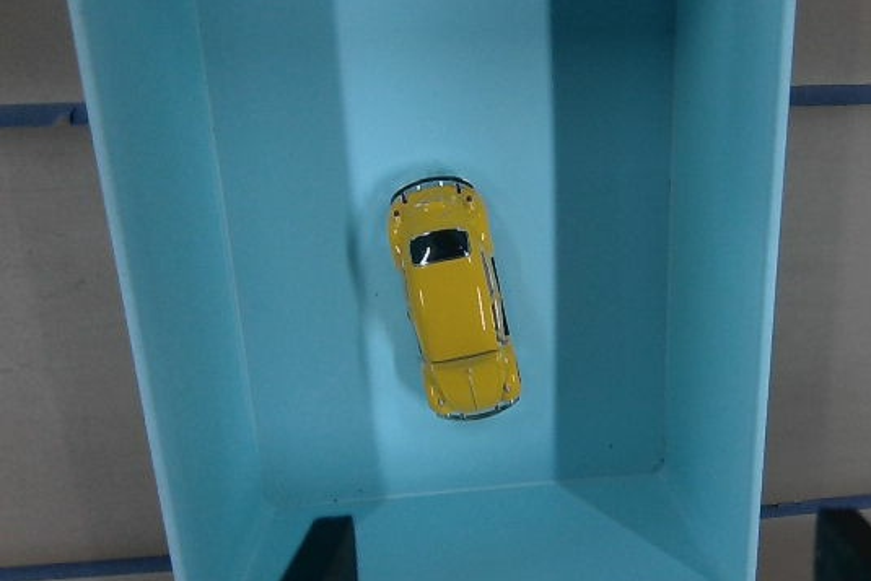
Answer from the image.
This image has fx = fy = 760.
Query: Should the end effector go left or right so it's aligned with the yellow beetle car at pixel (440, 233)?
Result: Left, no doubt.
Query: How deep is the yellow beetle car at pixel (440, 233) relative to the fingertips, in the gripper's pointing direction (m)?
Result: I'd say 0.187 metres.
